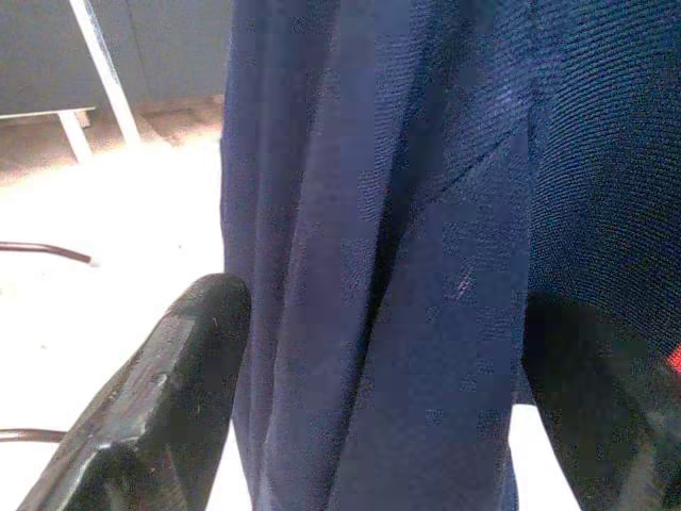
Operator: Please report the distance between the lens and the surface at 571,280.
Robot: 94 mm.
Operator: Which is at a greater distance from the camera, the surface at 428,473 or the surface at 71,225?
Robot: The surface at 71,225.
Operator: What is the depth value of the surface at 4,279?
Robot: 885 mm.
